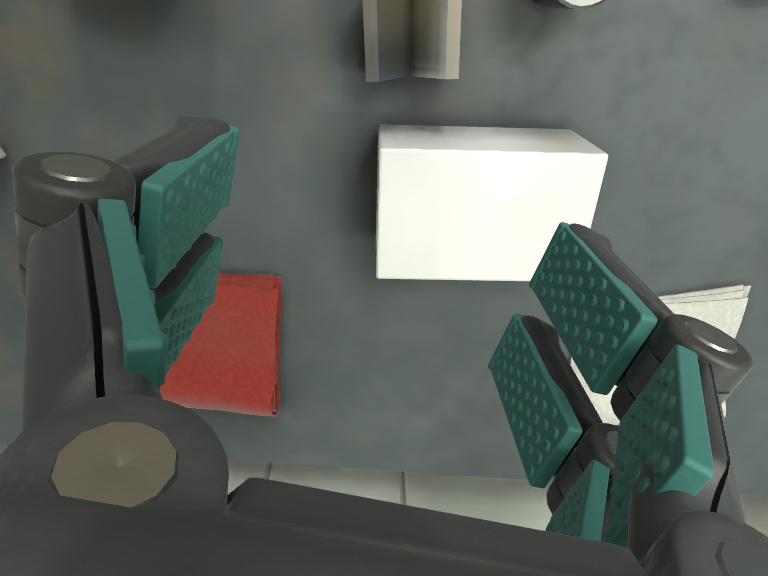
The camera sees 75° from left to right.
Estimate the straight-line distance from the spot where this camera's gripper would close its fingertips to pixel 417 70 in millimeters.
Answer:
196

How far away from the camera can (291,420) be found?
448 mm

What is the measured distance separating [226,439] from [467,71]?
1.203 feet

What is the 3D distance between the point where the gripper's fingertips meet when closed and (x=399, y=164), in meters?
0.157

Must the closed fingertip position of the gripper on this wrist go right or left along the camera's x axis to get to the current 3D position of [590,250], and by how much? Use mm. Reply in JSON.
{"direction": "right", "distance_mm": 50}

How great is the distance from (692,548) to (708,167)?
0.365m

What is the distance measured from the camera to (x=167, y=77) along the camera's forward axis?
306mm

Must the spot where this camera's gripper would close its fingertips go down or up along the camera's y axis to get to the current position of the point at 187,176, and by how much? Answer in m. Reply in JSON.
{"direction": "up", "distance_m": 0.018}

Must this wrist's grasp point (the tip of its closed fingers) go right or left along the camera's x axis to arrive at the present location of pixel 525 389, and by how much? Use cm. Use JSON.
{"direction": "right", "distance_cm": 3.7}

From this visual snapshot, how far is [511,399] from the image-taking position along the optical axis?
0.135 metres

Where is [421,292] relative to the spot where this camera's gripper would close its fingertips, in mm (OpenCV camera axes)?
(30, 5, 255)

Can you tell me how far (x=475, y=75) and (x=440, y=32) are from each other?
2.07 inches

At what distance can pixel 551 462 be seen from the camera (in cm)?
11.3

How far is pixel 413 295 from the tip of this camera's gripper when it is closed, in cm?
25.8

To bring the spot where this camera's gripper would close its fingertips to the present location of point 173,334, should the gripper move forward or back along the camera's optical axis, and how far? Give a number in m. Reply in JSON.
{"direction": "back", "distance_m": 0.021}

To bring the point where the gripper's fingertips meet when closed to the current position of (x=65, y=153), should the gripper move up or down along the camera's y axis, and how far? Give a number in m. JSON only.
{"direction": "up", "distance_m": 0.019}

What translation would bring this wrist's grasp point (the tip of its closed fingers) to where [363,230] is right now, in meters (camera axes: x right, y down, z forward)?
(-0.014, -0.039, 0.229)

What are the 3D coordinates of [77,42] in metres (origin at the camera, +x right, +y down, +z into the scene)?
(-0.181, -0.145, 0.296)

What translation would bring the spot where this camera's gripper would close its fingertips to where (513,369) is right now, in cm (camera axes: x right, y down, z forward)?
(3.7, 2.5, 1.0)

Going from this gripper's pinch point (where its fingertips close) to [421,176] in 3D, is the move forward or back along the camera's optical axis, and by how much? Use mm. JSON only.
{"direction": "forward", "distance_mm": 146}
